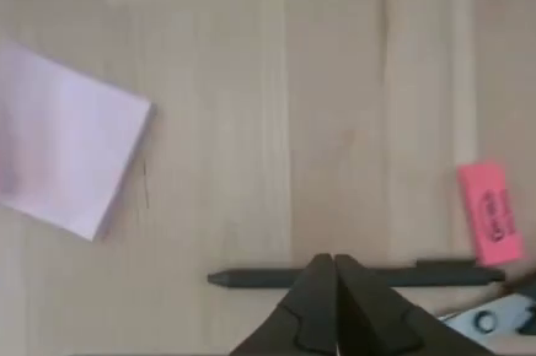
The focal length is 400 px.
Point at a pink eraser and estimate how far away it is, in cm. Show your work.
Pixel: (498, 239)
Edge pixels: (477, 162), (503, 261)
Span in pixels = √((503 - 477)² + (261 - 162)²) = 102 px
True span ≈ 5.0 cm
Depth = focal length × true span / span in pixels = 400 × 5.0 / 102 = 19.6 cm
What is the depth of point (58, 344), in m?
0.20
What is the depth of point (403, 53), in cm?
20.1
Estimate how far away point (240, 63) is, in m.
0.20
